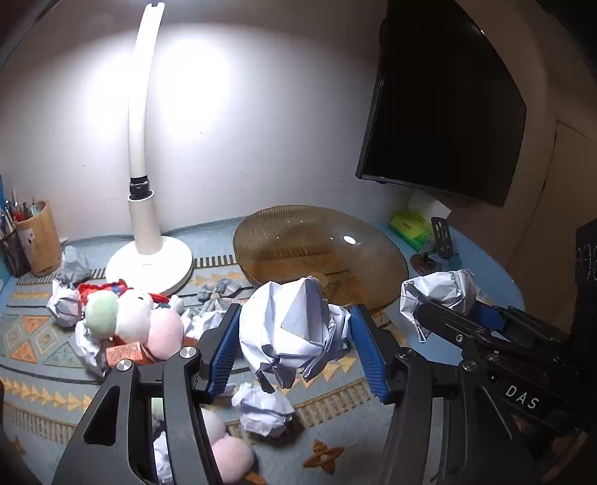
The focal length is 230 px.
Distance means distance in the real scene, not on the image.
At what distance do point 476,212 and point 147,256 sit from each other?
1132mm

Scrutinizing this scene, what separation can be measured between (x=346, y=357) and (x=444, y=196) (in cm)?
55.1

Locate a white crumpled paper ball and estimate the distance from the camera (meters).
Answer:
[291, 328], 0.093 meters

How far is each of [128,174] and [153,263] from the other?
0.554 feet

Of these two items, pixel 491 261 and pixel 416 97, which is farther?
pixel 491 261

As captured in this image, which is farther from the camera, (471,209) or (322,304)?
(471,209)

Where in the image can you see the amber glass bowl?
[299,242]

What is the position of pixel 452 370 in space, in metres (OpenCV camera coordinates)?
(0.060, 0.046, 0.063)

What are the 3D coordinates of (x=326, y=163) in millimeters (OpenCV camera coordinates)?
(63, -178, 453)

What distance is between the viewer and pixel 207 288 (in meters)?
0.299

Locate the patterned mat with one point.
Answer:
[335, 428]

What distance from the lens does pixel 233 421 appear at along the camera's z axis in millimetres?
173

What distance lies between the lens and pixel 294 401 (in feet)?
0.670

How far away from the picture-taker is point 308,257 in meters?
0.416

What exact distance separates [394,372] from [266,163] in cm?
40.6

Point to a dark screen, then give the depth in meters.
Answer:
(440, 93), 0.313 meters

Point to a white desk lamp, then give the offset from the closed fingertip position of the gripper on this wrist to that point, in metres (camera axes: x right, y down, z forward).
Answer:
(149, 257), offset (-0.239, -0.020, 0.190)

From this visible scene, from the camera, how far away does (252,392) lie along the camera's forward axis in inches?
6.55

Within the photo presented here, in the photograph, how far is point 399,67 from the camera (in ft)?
0.876

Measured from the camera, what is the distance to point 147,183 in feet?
0.922

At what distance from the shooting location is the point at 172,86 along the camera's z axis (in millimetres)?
259

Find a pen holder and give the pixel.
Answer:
(37, 242)
